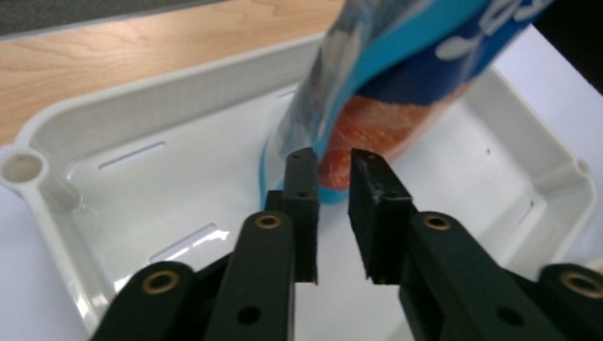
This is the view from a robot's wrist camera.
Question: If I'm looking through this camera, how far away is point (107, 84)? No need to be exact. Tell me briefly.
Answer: 20 cm from the camera.

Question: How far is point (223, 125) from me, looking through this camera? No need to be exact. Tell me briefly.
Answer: Depth: 19 cm.

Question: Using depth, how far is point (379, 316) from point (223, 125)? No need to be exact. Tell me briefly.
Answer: About 14 cm apart.

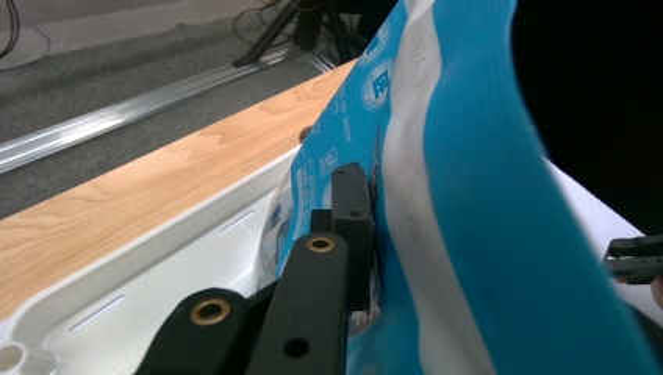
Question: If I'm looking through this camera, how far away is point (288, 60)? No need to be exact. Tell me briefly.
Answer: 150 cm from the camera.

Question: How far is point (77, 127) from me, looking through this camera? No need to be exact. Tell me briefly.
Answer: Depth: 103 cm.

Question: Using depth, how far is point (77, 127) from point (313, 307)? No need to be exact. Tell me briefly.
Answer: About 126 cm apart.

